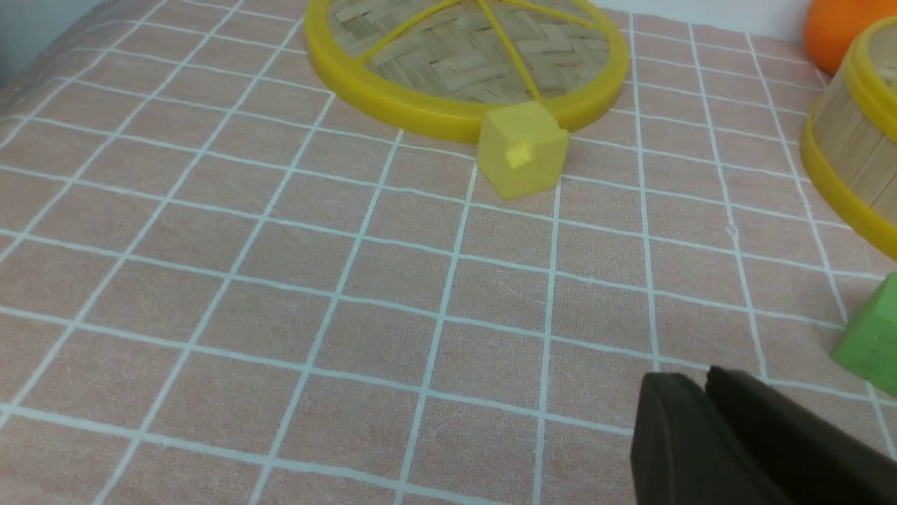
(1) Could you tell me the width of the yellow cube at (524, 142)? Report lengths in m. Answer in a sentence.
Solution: The physical width of the yellow cube at (524, 142) comes out to 0.057 metres.
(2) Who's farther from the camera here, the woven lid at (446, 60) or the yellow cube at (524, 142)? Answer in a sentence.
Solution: In this photo, of the woven lid at (446, 60) and the yellow cube at (524, 142), the more distant one is the woven lid.
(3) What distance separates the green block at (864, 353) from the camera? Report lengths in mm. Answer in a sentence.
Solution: Looking through the camera, the green block at (864, 353) is about 303 millimetres away.
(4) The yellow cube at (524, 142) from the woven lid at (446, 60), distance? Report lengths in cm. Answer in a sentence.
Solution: The estimated distance from the woven lid at (446, 60) to the yellow cube at (524, 142) is 11.7 centimetres.
